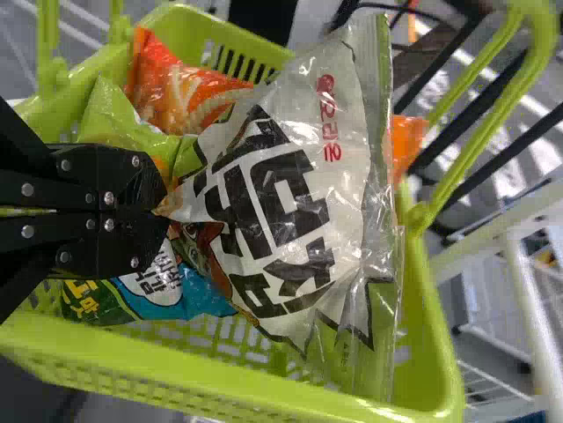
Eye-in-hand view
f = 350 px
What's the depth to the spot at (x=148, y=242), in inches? 6.1in.
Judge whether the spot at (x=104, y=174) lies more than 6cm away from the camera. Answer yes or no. Yes.
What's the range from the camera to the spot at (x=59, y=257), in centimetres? 11.1cm.
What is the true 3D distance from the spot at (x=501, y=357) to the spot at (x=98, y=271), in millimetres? 1816mm.
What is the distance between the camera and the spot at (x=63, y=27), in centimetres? 138.0cm.
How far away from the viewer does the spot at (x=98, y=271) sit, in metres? 0.127m.
